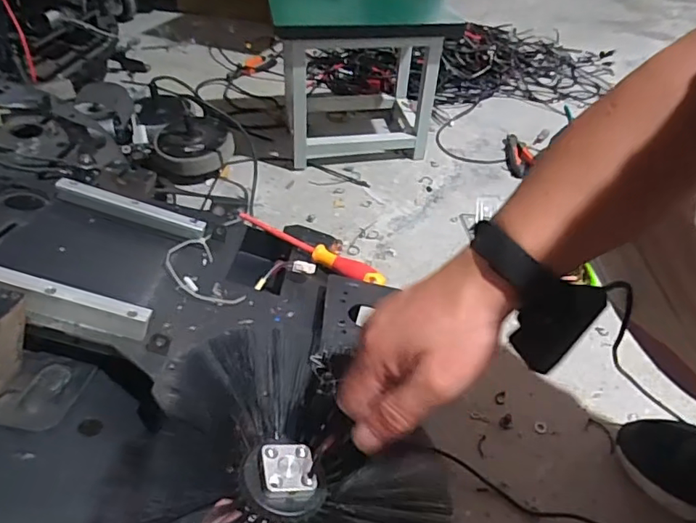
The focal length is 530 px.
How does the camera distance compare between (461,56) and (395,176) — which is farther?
(461,56)

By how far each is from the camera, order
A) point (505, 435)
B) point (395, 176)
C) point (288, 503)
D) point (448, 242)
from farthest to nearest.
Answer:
point (395, 176) → point (448, 242) → point (505, 435) → point (288, 503)

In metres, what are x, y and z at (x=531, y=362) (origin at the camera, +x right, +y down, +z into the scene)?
(0.127, 0.069, 0.365)

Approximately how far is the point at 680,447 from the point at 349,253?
0.547m

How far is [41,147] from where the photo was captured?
875 mm

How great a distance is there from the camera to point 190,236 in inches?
27.46

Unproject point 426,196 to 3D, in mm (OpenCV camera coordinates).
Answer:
(156, -129, 1042)

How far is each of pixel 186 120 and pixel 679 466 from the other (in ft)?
3.168

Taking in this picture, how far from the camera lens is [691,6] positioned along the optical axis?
194.8 centimetres

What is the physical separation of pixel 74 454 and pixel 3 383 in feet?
0.297

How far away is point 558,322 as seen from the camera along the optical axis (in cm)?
36.8

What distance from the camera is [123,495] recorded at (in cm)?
44.8

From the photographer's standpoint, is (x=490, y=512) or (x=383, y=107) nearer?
(x=490, y=512)

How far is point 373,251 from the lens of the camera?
3.047ft

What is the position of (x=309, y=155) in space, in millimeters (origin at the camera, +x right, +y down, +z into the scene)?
(-79, -220, 1097)

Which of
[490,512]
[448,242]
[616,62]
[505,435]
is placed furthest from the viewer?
[616,62]

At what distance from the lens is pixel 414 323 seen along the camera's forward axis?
337 mm

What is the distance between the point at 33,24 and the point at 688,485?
1.430 metres

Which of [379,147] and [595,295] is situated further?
[379,147]

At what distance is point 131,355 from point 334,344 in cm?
20.0

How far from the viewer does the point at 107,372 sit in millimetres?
543

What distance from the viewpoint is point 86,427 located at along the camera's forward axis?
487 millimetres

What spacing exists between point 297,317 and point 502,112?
0.902 m
